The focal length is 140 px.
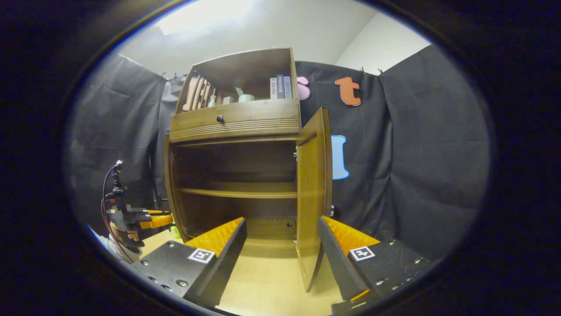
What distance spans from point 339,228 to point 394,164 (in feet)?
3.012

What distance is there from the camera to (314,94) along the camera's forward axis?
0.876 meters

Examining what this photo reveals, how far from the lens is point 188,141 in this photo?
19.21 inches

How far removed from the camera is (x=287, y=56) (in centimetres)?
59.0

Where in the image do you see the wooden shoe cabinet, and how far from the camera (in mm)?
(236,127), 471 mm

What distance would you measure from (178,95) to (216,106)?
764mm

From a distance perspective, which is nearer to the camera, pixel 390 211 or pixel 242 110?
pixel 242 110

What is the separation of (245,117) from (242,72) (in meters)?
0.546

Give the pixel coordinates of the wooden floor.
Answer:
(263, 281)

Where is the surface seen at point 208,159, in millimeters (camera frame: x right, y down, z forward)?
(-476, -13, 834)

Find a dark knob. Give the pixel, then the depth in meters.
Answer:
[220,119], 0.457 meters

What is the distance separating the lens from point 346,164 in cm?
80.6

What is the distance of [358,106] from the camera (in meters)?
0.819

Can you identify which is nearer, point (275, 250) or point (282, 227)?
point (275, 250)

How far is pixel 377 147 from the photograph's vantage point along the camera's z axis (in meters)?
0.774

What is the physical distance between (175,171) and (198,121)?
28.2 cm

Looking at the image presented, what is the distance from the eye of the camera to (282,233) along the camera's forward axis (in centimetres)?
65.5

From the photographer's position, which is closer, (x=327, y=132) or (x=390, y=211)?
(x=327, y=132)

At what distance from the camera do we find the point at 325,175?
18.5 cm

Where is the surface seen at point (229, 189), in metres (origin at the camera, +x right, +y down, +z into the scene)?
(-0.226, 0.142, 0.579)
